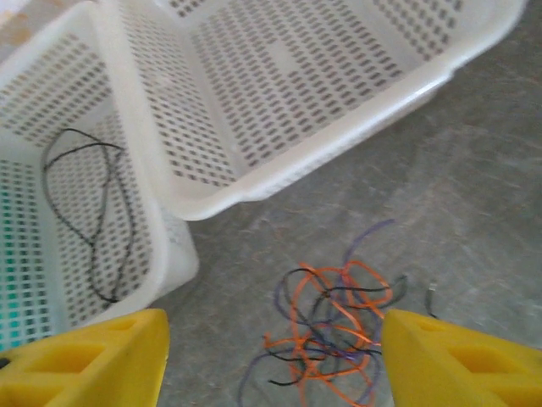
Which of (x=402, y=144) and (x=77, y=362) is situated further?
(x=402, y=144)

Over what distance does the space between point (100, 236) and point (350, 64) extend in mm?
338

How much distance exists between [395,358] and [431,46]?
0.27 metres

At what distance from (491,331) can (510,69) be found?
0.691 feet

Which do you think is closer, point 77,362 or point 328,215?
point 77,362

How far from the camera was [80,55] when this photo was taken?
1.287 feet

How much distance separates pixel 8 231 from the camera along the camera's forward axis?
15.57 inches

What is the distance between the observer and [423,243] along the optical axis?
26.3 cm

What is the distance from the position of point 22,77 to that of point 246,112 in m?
0.28

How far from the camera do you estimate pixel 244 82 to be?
37.1 centimetres

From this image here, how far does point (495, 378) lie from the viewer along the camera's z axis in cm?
5.9

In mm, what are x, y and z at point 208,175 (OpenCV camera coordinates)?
(-57, -22, 290)

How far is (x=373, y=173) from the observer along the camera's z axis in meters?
0.29

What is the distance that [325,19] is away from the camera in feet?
1.15

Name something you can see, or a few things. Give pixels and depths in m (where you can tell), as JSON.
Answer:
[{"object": "tangled cables", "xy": [330, 331]}, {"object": "tabletop", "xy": [474, 196], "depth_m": 0.258}]

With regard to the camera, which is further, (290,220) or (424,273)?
(290,220)

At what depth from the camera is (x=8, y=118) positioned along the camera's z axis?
0.42 m

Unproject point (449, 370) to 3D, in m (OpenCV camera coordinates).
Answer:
(0.033, 0.032, 0.061)
